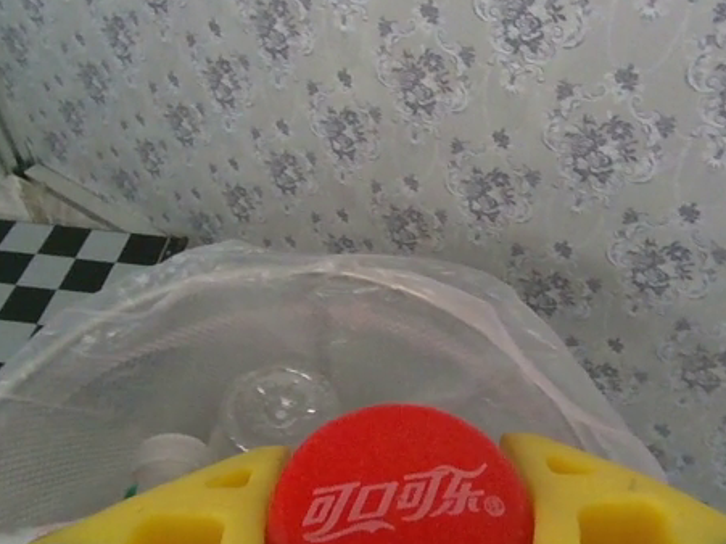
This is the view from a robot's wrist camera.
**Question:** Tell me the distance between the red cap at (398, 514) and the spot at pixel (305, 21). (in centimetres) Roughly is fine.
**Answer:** 39 centimetres.

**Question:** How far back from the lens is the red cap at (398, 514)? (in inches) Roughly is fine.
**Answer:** 3 inches.

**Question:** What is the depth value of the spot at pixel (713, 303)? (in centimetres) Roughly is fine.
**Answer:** 37 centimetres.

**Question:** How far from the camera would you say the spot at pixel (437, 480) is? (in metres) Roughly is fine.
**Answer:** 0.07 metres.

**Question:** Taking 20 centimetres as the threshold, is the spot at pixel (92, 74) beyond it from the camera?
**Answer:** Yes.

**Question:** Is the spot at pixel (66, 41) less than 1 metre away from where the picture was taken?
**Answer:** Yes.

